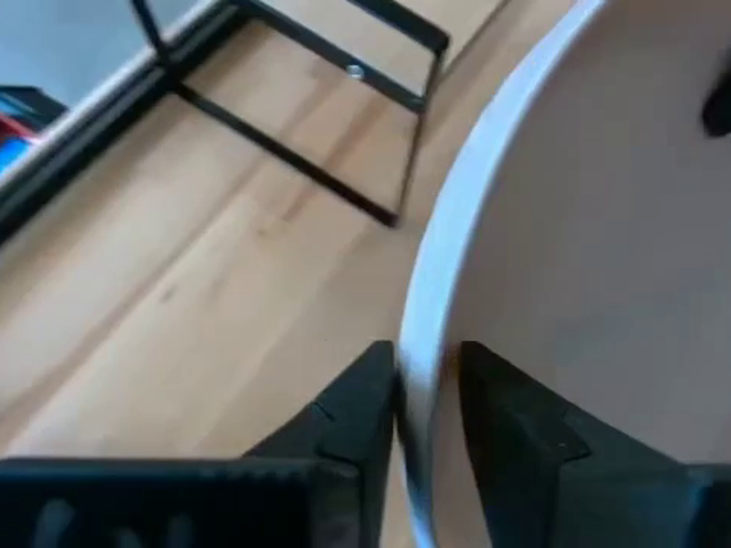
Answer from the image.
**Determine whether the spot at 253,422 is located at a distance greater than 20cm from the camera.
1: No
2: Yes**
2

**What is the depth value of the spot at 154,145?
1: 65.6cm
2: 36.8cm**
2

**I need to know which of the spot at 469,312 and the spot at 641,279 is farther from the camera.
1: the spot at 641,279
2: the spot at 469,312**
1

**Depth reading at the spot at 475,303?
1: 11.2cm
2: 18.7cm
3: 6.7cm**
1

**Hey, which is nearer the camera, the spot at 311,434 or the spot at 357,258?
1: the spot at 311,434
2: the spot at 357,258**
1

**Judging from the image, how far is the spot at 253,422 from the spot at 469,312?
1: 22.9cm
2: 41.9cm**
1

